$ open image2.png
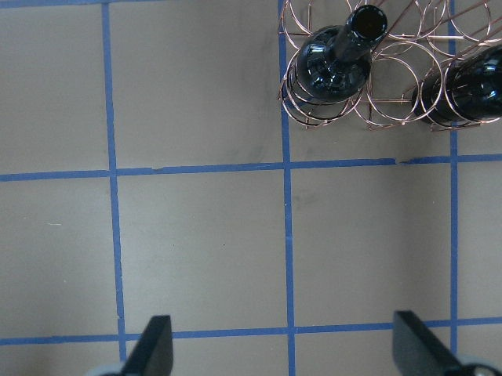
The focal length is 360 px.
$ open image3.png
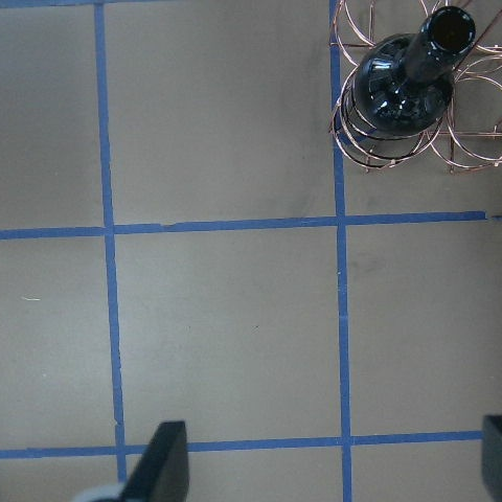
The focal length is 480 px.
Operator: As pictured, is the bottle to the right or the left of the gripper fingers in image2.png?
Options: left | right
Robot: right
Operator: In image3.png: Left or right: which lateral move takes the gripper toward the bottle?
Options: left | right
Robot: right
